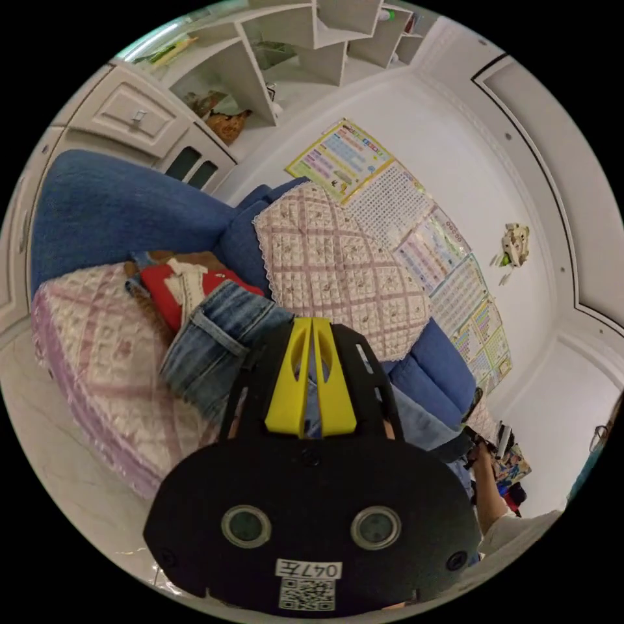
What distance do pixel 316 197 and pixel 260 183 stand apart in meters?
0.556

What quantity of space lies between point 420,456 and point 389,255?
0.855 meters

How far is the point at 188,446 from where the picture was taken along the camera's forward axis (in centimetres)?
18.9

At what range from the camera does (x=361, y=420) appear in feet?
0.206

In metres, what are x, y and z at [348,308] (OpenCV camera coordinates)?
(0.128, -0.037, 0.702)

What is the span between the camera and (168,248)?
40.1 centimetres

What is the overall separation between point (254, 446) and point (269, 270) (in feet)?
2.094

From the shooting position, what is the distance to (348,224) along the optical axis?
721 mm

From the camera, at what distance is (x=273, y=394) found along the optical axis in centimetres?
7.2

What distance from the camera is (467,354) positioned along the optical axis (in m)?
1.279

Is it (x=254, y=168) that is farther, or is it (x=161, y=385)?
(x=254, y=168)

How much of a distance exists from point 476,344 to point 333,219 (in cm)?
161.7

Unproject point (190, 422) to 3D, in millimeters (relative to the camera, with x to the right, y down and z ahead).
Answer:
(-194, 162, 219)

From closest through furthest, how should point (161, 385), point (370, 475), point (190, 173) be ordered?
1. point (370, 475)
2. point (161, 385)
3. point (190, 173)

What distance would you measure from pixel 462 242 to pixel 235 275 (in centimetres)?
146.2

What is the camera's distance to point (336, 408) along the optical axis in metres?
0.068

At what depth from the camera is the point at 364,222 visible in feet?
3.274

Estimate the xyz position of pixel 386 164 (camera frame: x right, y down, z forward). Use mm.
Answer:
(463, -1002, 892)

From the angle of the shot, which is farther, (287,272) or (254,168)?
(254,168)

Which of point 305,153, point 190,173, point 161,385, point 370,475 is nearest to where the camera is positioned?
point 370,475

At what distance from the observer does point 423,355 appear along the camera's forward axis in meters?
0.869
